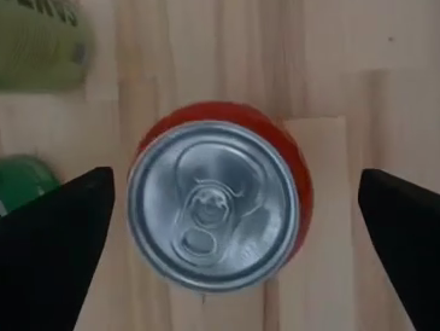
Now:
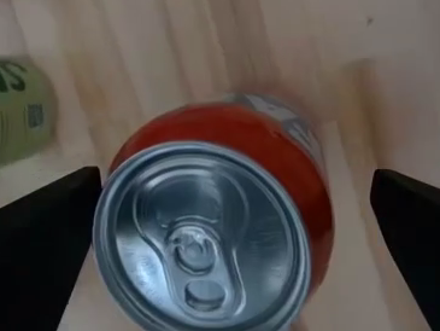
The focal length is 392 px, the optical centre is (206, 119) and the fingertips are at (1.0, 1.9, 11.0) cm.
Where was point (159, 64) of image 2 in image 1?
[201, 38]
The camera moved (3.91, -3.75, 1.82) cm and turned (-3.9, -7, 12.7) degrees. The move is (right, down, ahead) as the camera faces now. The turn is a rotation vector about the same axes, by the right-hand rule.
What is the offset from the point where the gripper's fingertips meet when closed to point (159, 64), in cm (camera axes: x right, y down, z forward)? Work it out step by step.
Match in image 1: (201, 38)
Lens distortion: small
Corrected for the turn = (201, 38) rotated by (3.9, 7, -12.7) degrees = (228, 7)
Disparity in x = 228 − 159 = 69 px
Pixels from centre = 228 − 206 = 22 px
Depth = (focal length × move right − pixels from centre × move ahead) / disparity = (392 × 3.91 − 22 × 1.82) / 69 = (1532.72 − 40.04) / 69 = 1492.68 / 69 = 21.6 cm
Right of the camera = (x − centre x) × depth / focal length = (159 − 206) × 21.6 / 392 = -2.6 cm
Down from the camera = (y − centre y) × depth / focal length = (64 − 119) × 21.6 / 392 = -3.0 cm
From the fingertips = (right, down, depth) − fingertips = (-2.6, -3.0, 21.6) − (1.0, 1.9, 11.0) = (-3.6, -4.9, 10.6) cm
Is that point where the fingertips would close? no
